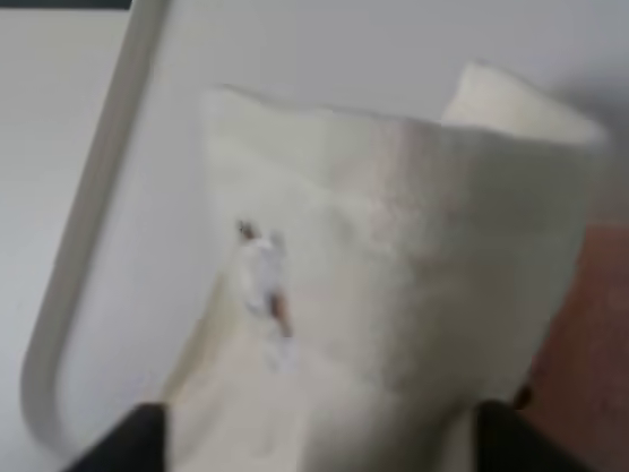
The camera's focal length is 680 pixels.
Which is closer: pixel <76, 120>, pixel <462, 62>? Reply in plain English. Pixel <462, 62> is nearer.
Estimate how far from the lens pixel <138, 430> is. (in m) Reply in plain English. That's 0.102 m.
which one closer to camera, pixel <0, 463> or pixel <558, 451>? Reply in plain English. Should be pixel <558, 451>.
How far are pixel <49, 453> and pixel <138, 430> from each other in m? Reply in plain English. Roughly 0.259 m in a straight line.
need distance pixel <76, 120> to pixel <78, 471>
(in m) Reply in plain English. That's roughly 0.315 m.
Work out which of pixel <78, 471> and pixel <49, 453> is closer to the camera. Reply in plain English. Closer: pixel <78, 471>
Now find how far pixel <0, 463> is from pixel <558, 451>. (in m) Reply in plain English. Around 0.324 m, point to point.
